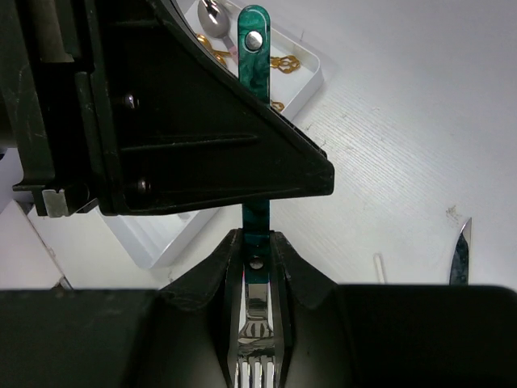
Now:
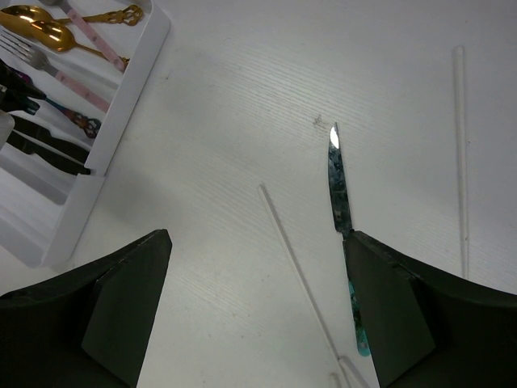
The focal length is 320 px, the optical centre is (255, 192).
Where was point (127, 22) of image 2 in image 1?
[282, 69]
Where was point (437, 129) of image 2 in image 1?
out of view
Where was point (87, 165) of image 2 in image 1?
hidden
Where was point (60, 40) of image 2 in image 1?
hidden
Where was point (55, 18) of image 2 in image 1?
[214, 48]
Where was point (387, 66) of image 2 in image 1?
out of view
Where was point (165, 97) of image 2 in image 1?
hidden
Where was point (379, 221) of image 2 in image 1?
hidden
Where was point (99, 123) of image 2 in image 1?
hidden
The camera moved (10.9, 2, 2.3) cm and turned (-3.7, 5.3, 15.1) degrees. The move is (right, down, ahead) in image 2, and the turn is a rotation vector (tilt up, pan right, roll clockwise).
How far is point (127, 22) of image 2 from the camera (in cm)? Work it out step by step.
Same point in image 1: (282, 69)
Lens distortion: small
Corrected for the turn = (282, 69) rotated by (3.7, -5.3, -15.1) degrees = (216, 46)
Shift in x = 216 − 127 = 89 px
Pixels from centre = 216 − 255 = -39 px
Depth = (focal length × move right − pixels from centre × move ahead) / shift = (320 × 10.9 − (-39) × 2.3) / 89 = (3488 − (-89.7)) / 89 = 3577.7 / 89 = 40.2 cm
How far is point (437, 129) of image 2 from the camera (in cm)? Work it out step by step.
Same point in image 1: out of view, so can't triangulate
Depth by eye ≈ 30.4 cm
